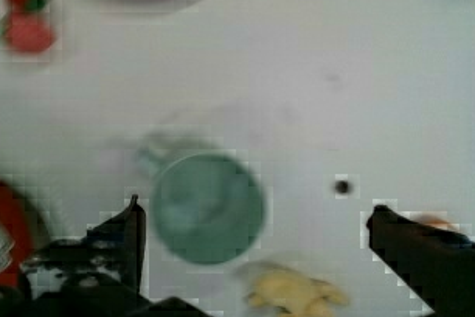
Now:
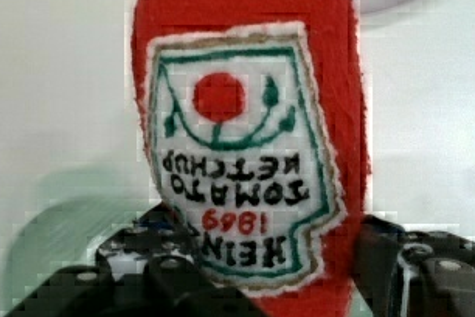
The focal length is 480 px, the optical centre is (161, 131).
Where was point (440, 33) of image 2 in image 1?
out of view
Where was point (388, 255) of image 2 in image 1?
on the gripper
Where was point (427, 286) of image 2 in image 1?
on the gripper
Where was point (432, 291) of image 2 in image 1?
on the gripper
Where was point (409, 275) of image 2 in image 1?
on the gripper
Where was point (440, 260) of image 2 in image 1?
on the gripper
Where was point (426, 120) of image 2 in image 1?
out of view
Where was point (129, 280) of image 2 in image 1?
on the gripper
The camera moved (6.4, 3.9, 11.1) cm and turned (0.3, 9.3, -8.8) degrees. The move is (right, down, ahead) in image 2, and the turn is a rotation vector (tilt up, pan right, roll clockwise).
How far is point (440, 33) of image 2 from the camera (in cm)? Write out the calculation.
In image 1: out of view, so can't triangulate
Depth: about 43.2 cm
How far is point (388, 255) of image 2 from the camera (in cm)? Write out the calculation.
In image 1: it moves with the camera, so can't triangulate
Depth: about 12.8 cm
